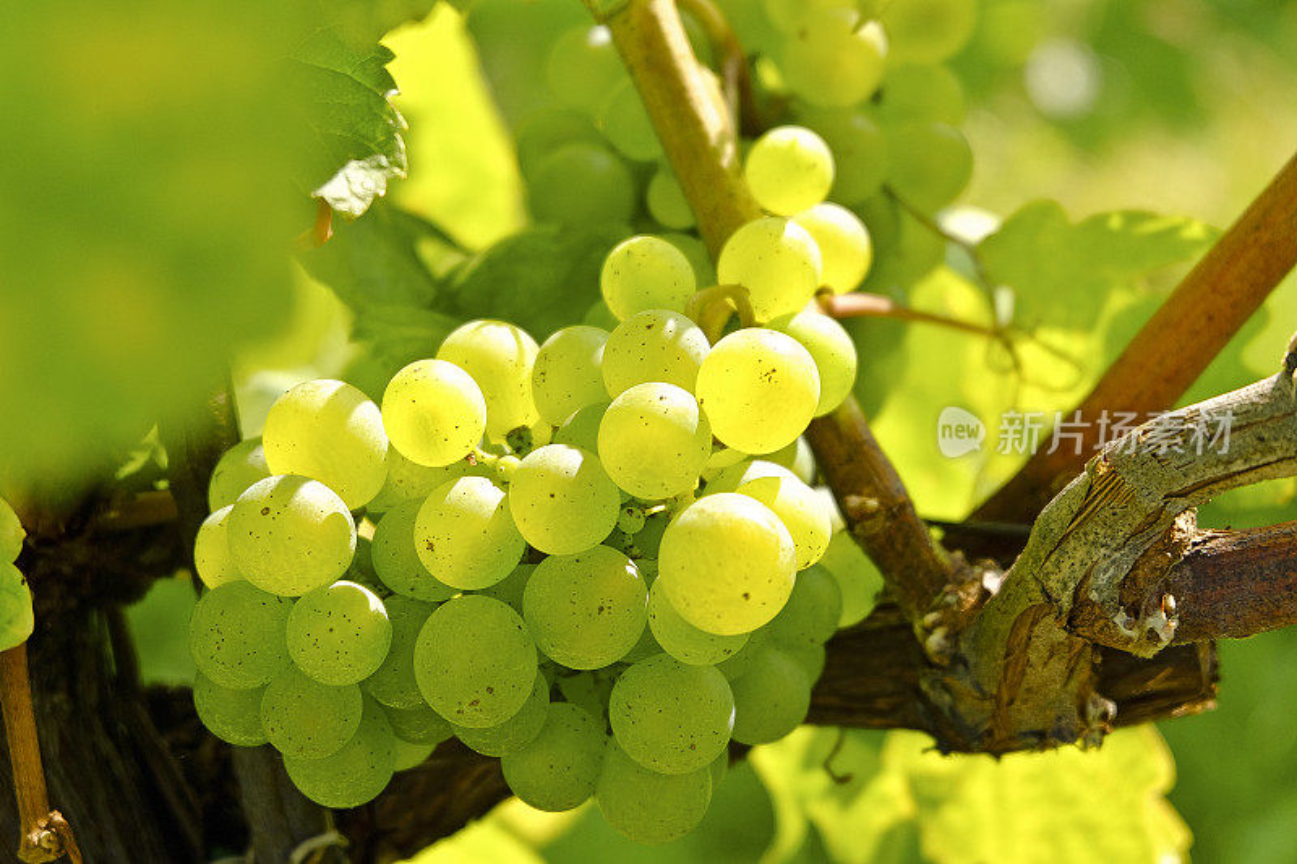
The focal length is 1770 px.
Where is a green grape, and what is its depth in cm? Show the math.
Pixel: (727, 563)
Edges: (720, 493), (733, 633)
Apparent size = sqrt((733 - 720)**2 + (633 - 493)**2) = 141 px
Real size ~ 1.6 cm
Distance = focal length * real size / apparent size = 1770 * 1.6 / 141 = 20.1 cm
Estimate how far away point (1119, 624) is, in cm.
22.0
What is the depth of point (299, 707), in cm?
21.8
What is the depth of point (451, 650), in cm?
21.1
